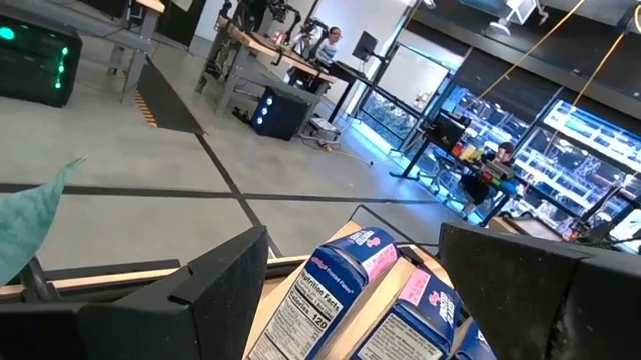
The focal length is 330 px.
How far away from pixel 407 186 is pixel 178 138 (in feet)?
8.415

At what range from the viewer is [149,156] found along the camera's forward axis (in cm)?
186.0

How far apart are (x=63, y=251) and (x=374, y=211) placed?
205.5 centimetres

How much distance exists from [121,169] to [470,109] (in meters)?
3.543

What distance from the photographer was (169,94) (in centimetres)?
266.2

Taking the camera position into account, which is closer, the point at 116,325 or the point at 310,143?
the point at 116,325

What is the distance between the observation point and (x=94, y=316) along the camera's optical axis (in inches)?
1.55

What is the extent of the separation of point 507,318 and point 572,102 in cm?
414.9

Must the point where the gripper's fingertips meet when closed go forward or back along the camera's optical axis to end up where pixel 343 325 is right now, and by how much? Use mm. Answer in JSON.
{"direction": "forward", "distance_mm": 123}

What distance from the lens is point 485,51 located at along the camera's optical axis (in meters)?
3.705

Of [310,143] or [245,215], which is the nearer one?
[245,215]

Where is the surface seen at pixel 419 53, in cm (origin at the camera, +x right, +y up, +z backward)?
(117.2, 158.9, -397.8)

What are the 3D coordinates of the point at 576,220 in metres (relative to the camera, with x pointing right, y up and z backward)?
(2.433, -0.369, -3.093)

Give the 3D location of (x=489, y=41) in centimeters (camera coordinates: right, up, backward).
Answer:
(189.5, 161.8, -368.8)

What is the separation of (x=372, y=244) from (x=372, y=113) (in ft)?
13.735

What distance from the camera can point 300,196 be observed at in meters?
2.336

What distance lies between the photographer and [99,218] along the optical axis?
133.5cm

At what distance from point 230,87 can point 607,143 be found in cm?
354.9

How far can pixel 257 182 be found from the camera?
2.196 meters

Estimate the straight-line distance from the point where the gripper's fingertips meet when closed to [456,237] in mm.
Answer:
33

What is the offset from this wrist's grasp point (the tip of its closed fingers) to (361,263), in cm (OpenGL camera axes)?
(1.4, -3.3, -9.9)

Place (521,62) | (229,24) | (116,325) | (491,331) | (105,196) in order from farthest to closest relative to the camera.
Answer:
(521,62) → (229,24) → (105,196) → (491,331) → (116,325)

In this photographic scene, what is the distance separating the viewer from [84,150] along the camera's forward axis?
163.6 cm

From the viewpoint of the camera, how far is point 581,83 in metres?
3.241

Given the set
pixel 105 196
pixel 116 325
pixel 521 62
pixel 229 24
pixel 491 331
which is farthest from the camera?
pixel 521 62

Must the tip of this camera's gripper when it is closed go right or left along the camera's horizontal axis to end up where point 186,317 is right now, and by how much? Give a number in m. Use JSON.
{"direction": "left", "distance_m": 0.035}

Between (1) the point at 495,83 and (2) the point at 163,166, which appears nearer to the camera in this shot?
(2) the point at 163,166
